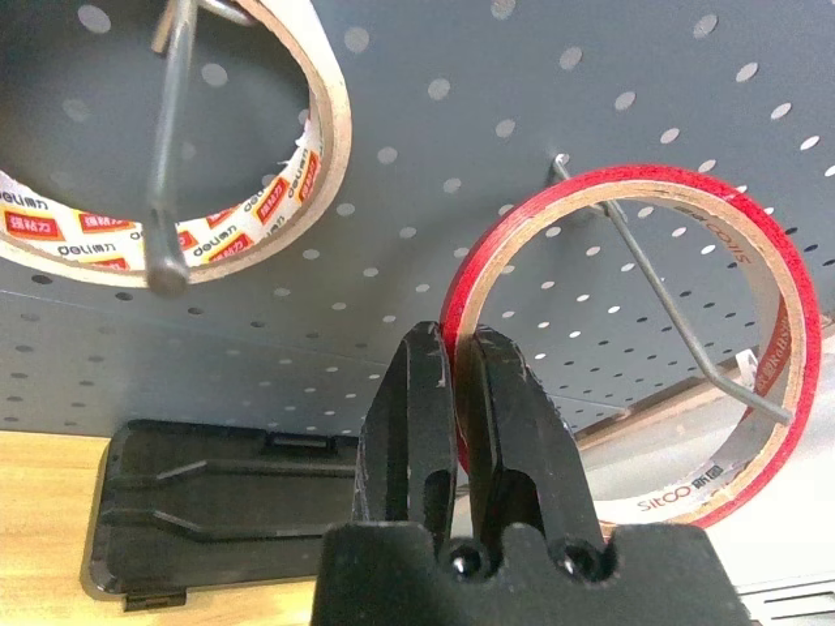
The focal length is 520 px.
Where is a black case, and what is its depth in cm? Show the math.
Location: (206, 505)
Edge pixels: (216, 584), (229, 428)
Span in the image = sqrt((229 - 216)**2 + (584 - 428)**2) = 157 px
Physical span ~ 7.6 cm
Depth = focal length * physical span / span in the image = 520 * 7.6 / 157 = 25.2 cm
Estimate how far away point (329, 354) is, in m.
0.24
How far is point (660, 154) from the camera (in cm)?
17.4
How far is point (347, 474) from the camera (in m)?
0.31
